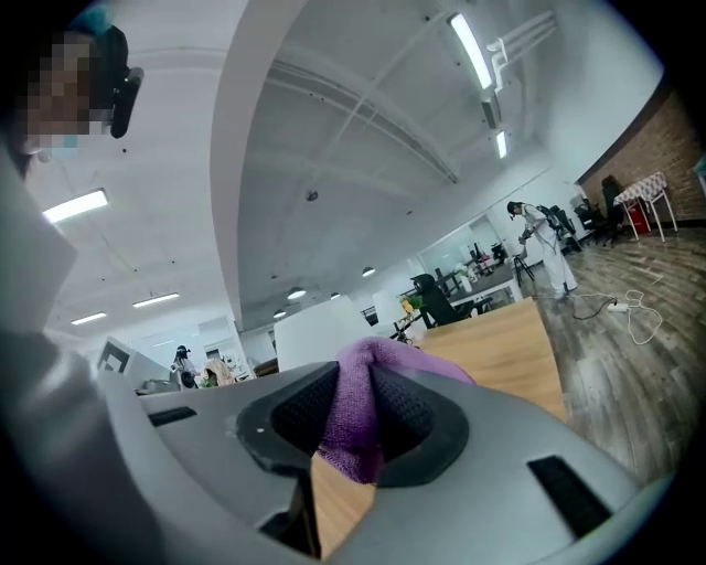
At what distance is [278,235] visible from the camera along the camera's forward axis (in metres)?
4.03

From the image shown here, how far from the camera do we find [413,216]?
237.89 inches

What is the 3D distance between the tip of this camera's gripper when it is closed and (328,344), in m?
0.12

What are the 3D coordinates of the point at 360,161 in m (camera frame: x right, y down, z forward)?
(0.165, -2.400, 2.924)

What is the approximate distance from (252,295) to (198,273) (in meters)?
1.91

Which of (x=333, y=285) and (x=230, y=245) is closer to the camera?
(x=230, y=245)

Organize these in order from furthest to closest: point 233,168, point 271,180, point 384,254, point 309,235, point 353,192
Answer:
point 384,254, point 309,235, point 353,192, point 271,180, point 233,168

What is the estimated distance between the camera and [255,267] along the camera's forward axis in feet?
14.97

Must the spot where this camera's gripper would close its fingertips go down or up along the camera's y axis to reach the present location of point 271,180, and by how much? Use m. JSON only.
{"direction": "up", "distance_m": 1.833}

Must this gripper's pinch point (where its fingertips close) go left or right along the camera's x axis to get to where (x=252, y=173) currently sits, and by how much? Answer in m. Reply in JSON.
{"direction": "left", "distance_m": 1.627}

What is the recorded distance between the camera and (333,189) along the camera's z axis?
3.41 m

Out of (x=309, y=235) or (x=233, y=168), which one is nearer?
(x=233, y=168)

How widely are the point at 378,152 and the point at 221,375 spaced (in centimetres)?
508.9

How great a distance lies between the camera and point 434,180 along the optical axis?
4389 mm

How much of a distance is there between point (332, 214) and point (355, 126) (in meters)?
2.35

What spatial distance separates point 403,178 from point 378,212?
1426mm

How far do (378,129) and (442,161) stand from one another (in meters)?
2.10

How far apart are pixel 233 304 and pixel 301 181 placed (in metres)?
2.92

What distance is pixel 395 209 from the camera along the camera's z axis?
17.296 feet

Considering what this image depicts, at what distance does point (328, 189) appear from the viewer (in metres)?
3.34

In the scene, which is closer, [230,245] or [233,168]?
[233,168]

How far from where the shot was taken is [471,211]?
174.96 inches

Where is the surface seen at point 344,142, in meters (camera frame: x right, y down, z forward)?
(-0.124, -2.382, 2.383)

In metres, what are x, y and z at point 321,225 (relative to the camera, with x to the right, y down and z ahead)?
(-0.853, -1.552, 4.495)

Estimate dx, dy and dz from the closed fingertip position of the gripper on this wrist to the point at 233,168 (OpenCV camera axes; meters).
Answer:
(-0.772, -0.794, 0.723)

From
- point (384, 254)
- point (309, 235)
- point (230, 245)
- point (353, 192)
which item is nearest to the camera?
point (230, 245)

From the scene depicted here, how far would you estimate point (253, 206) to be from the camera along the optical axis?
2.85m
